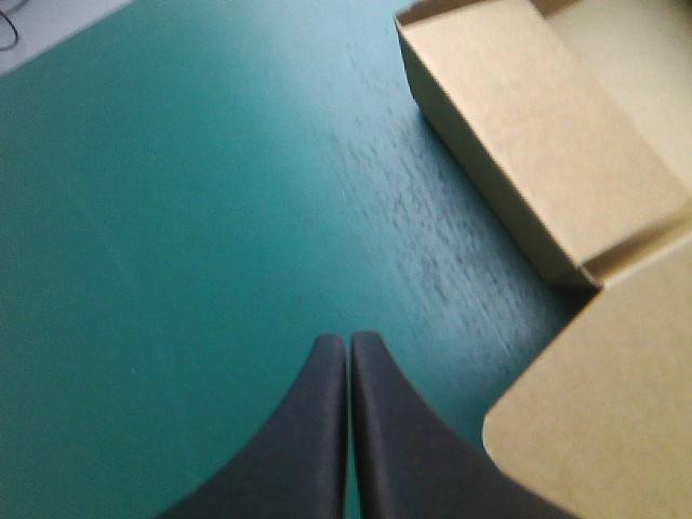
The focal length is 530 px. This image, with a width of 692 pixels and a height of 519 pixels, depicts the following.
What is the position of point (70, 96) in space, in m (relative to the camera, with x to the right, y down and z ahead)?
(-0.271, -0.137, 0.540)

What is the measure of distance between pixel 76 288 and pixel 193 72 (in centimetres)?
22.4

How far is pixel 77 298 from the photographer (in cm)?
47.6

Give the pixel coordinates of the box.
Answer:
(541, 141)

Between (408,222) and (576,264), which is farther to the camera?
(408,222)

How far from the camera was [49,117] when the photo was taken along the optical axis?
0.54 m

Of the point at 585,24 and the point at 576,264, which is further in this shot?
the point at 585,24

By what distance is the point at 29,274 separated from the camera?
0.50 meters

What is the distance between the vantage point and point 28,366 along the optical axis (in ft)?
1.54

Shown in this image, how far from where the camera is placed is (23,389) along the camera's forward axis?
466mm

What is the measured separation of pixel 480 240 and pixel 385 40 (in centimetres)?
19.7

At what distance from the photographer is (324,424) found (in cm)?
8.0

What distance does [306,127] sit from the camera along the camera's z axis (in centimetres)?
46.2

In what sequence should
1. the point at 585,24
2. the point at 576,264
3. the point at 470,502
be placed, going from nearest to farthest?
the point at 470,502
the point at 576,264
the point at 585,24

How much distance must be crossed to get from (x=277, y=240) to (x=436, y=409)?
0.589 ft

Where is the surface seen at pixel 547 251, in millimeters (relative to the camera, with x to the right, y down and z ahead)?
(130, 11, 339)

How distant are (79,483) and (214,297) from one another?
0.594ft

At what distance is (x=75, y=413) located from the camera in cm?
44.8
